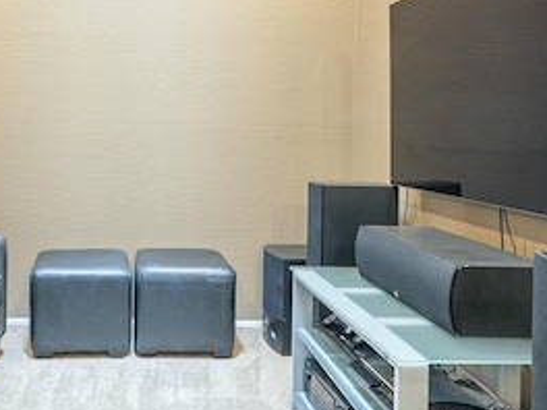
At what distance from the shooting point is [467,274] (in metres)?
1.78

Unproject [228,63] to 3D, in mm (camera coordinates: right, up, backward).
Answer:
(-284, 869, -3363)

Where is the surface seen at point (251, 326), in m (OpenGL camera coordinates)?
(-0.17, -0.73, -3.61)

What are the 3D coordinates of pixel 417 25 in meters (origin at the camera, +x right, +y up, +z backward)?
(0.58, 0.77, -2.49)

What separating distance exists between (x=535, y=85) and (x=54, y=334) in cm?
233

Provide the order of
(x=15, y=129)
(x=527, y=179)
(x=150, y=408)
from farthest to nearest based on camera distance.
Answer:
(x=15, y=129) → (x=150, y=408) → (x=527, y=179)

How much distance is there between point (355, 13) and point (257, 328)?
201cm

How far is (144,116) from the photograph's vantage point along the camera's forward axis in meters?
3.27

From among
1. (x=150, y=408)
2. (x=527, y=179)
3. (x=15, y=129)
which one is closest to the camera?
(x=527, y=179)

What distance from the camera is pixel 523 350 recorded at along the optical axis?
1809 millimetres

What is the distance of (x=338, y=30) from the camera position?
3511mm

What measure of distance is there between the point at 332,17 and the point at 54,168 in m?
1.94

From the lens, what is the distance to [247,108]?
3429 mm

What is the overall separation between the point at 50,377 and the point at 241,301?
4.32ft

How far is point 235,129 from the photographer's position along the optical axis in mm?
3426

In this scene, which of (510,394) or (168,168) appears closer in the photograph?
(510,394)

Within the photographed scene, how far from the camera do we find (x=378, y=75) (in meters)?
3.29

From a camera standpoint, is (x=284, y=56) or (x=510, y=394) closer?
(x=510, y=394)

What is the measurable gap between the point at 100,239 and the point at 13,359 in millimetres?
854

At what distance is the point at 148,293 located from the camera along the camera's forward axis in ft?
9.45

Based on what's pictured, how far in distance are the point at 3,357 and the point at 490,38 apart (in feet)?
8.58

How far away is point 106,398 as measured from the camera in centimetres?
249

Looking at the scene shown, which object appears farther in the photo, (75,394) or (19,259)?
(19,259)
